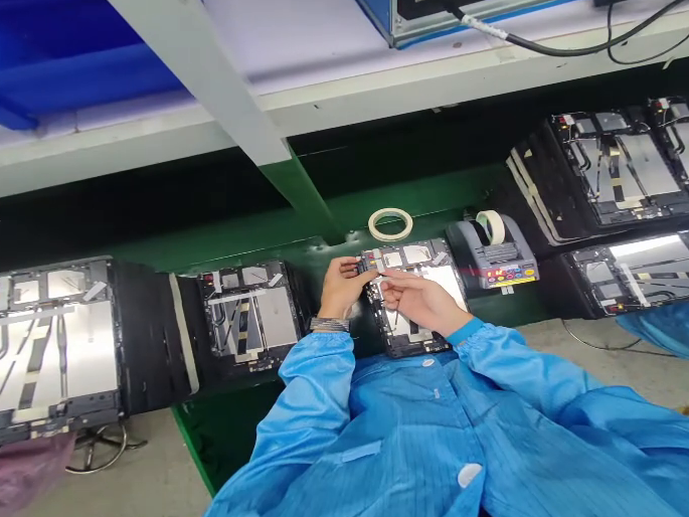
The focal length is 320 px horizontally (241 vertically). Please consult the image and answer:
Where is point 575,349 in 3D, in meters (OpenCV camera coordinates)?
(1.003, 0.525, 1.237)

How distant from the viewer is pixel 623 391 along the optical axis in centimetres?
31.7

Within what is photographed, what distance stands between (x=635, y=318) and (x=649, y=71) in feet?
3.22

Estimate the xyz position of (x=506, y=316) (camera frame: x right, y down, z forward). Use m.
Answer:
(0.360, 0.171, 0.654)

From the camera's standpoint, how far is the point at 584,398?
0.31 meters

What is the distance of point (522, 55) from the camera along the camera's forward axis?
307mm

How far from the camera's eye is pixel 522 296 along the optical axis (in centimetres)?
65.4

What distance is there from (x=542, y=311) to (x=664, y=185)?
1.183ft

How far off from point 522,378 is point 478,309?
0.36m

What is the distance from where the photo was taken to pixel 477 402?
278mm

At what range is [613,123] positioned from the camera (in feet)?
1.45

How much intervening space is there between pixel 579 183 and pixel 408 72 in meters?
0.31

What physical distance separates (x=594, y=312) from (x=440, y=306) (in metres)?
0.29

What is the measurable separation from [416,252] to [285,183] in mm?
260

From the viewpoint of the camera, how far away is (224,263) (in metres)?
0.79

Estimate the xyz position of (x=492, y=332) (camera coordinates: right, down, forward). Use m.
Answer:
(0.195, 0.129, 0.389)

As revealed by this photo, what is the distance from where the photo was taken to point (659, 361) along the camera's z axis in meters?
1.20

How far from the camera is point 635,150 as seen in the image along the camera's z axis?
0.43 m
